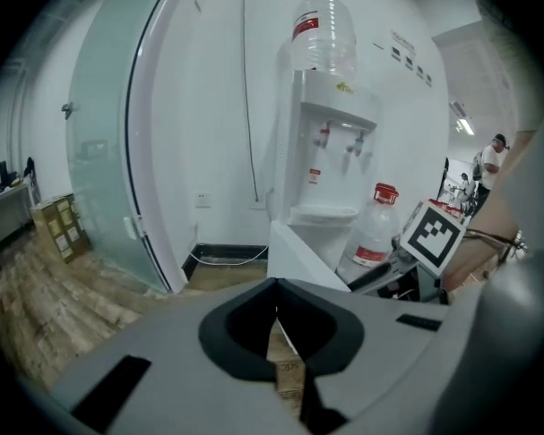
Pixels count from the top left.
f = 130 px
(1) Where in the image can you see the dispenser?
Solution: (x=331, y=155)
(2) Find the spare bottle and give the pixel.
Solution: (x=372, y=231)
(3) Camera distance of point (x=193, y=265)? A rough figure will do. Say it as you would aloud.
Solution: Six hundred fifty-eight millimetres
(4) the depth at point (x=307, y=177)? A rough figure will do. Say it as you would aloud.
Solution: Three hundred eighty-five millimetres
